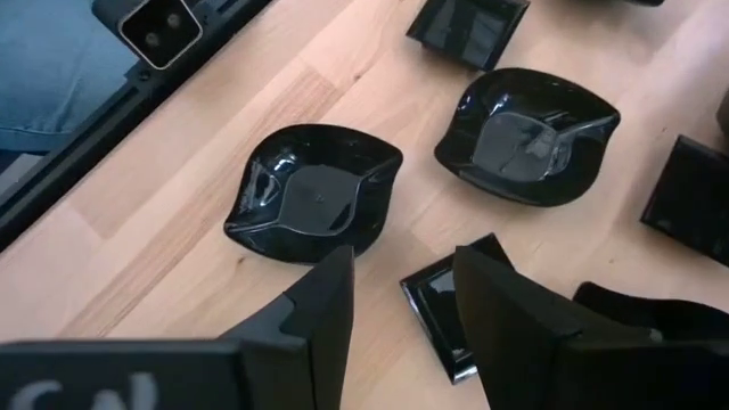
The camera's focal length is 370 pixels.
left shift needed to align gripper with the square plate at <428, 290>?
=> No.
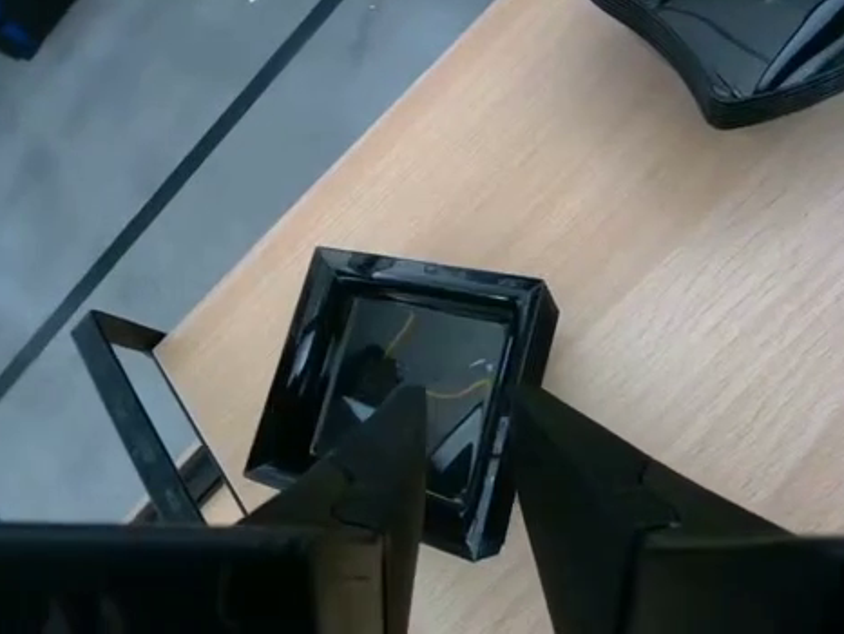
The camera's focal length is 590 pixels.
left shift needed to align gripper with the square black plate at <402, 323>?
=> Yes.
